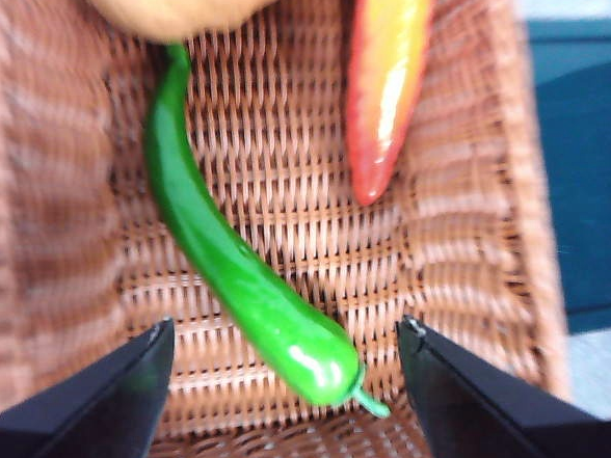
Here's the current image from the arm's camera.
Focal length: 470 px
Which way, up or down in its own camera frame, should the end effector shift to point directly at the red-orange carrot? Up.
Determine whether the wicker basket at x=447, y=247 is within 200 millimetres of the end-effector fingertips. Yes.
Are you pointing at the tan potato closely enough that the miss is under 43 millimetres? No.
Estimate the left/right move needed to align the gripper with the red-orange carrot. Right 42 millimetres.
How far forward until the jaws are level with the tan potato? 88 millimetres.
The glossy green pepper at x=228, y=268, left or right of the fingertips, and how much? Left 23 millimetres.
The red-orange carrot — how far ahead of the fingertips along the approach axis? 103 millimetres.
